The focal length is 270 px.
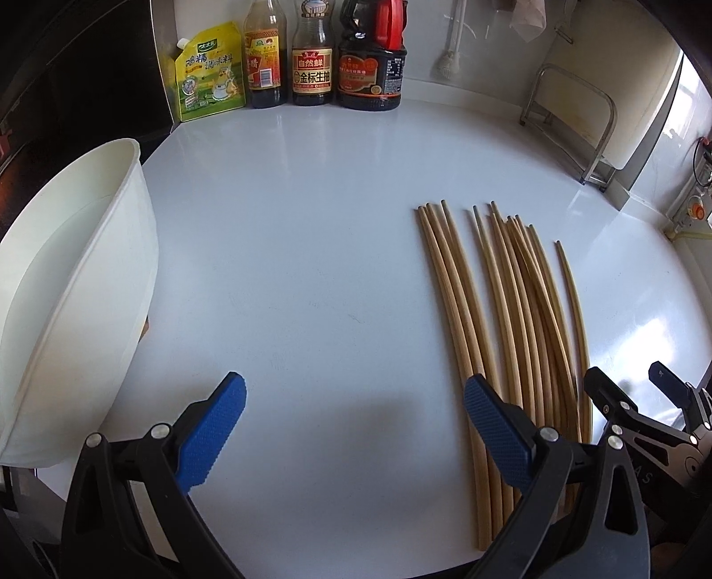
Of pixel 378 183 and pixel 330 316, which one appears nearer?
pixel 330 316

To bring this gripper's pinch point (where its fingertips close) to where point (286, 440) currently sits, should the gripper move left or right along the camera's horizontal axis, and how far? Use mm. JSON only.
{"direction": "left", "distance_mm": 33}

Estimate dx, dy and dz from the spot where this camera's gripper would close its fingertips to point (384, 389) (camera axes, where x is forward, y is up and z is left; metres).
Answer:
(0.004, -0.012, -0.015)

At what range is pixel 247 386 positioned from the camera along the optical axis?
0.131m

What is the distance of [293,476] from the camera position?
0.108 m

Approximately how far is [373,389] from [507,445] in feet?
0.251

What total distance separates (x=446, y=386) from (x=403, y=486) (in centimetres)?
5.8

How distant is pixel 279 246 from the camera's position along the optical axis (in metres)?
0.182

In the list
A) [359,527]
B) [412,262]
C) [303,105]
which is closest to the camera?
[359,527]

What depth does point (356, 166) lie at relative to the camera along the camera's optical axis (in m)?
0.241

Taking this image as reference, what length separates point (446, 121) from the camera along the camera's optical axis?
1.113ft

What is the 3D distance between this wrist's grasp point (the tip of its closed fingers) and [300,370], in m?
0.030

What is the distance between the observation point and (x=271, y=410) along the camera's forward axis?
125mm

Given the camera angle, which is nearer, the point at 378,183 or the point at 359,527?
the point at 359,527

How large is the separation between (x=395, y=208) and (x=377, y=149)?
0.340 feet

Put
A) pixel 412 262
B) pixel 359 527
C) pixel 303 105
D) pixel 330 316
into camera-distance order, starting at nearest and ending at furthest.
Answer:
pixel 359 527 < pixel 330 316 < pixel 412 262 < pixel 303 105

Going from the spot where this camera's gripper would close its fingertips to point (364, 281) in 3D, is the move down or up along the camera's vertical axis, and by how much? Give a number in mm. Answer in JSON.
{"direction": "up", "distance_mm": 45}

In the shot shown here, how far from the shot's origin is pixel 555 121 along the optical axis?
37.3 cm

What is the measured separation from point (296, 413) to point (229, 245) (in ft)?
0.416

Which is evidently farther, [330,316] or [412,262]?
[412,262]

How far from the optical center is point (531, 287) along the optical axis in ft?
0.558

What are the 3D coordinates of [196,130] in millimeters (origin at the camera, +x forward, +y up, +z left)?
(308, 258, 243)

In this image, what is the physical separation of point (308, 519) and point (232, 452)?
0.165 feet

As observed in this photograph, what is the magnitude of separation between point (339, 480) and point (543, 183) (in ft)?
1.251

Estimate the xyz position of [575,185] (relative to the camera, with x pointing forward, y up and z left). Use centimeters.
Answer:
(28.9, 17.3, -33.7)

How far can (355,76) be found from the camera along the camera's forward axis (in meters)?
0.289

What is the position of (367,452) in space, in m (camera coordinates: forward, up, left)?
(0.117, -0.074, -0.006)
